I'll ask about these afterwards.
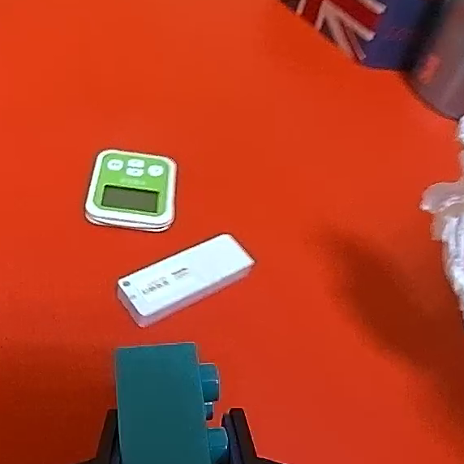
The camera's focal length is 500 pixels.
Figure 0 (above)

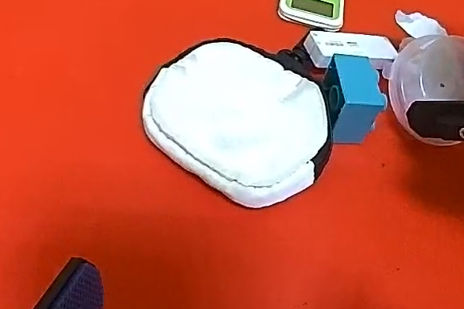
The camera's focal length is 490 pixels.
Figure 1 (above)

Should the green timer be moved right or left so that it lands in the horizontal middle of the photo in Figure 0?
right
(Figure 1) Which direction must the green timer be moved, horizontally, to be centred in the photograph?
left
